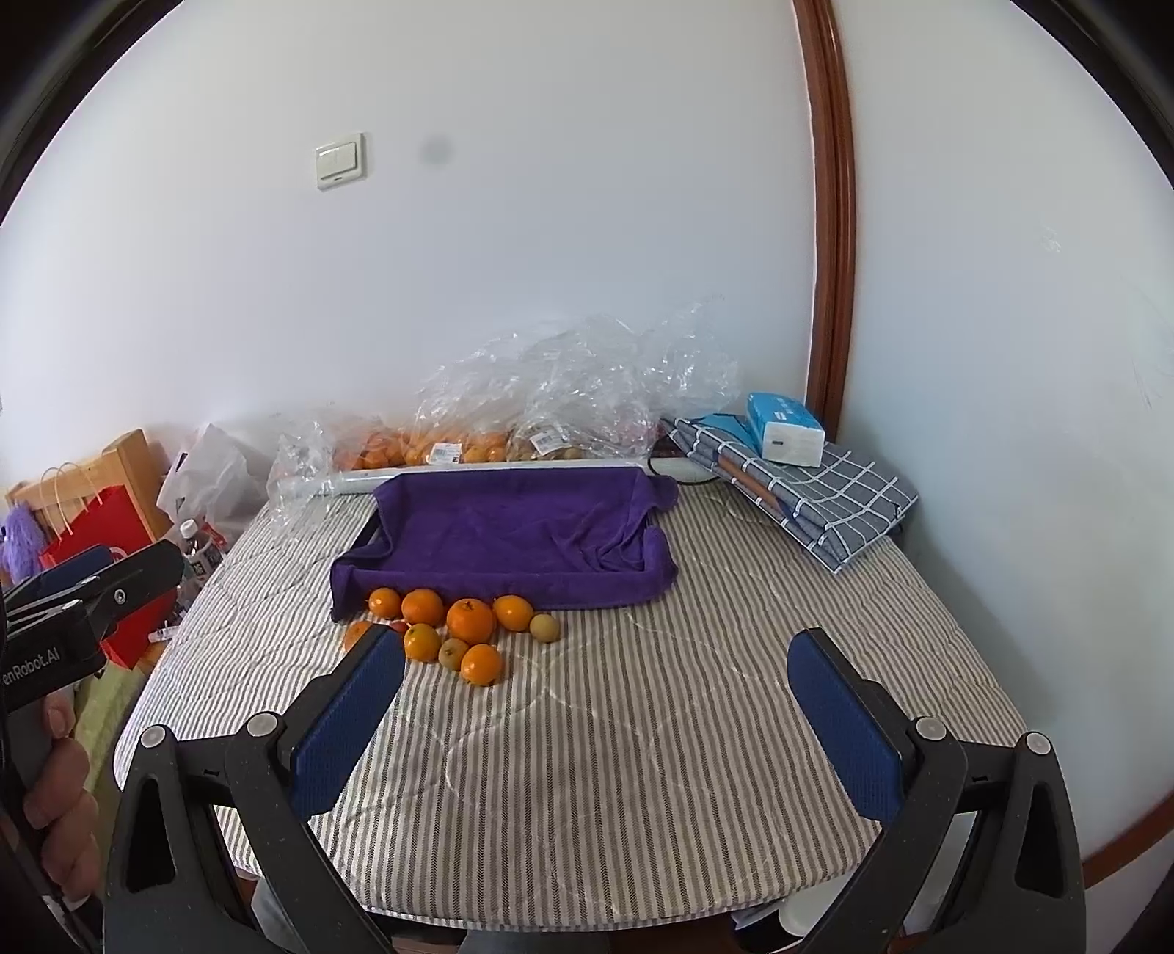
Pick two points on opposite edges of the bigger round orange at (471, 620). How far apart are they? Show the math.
Actual size: about 4.3 cm
Opposite edges: (449, 608), (492, 632)
Size in pixels = sqrt((492 - 449)^2 + (632 - 608)^2) = 49 px
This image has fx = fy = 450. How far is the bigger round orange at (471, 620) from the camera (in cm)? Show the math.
Depth = focal length * actual size / size in pixels = 450 * 4.3 / 49 = 39.5 cm
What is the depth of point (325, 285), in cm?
59.6
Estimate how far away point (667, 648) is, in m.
0.38
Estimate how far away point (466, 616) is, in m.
0.37
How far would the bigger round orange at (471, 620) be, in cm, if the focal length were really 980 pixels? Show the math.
Depth = focal length * actual size / size in pixels = 980 * 4.3 / 49 = 86.0 cm
